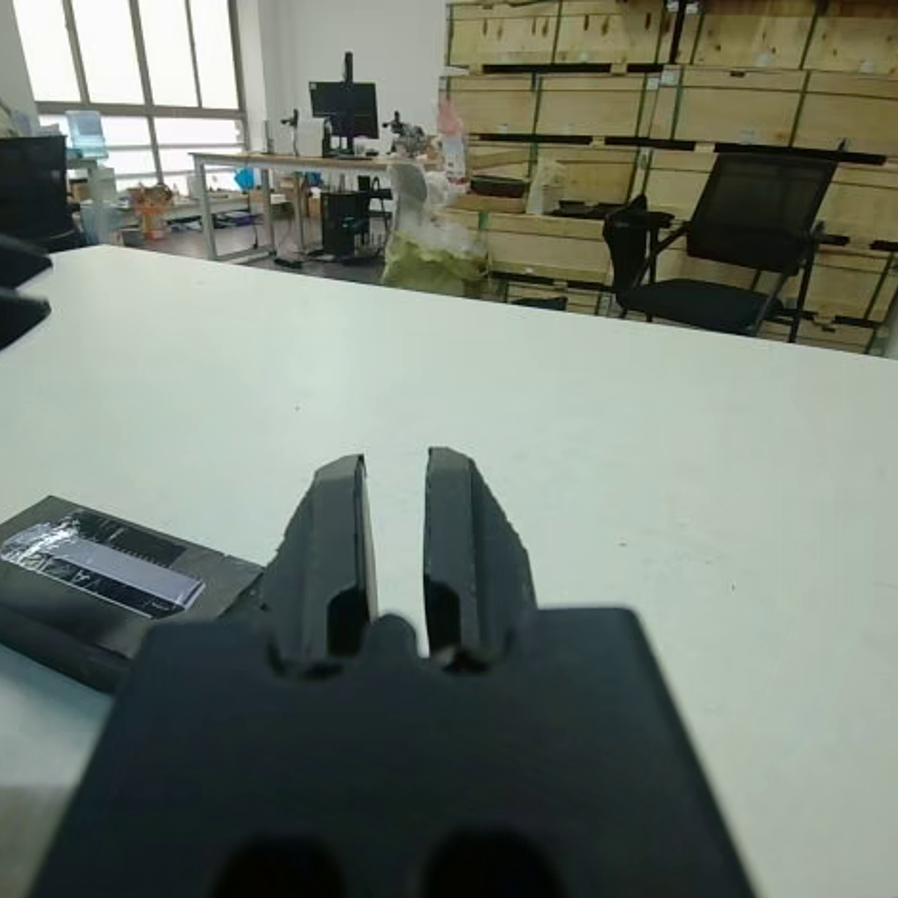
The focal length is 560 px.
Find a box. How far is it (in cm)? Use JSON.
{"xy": [69, 582], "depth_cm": 20.6}
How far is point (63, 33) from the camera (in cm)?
353.6
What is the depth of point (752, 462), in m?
0.356
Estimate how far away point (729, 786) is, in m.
0.171
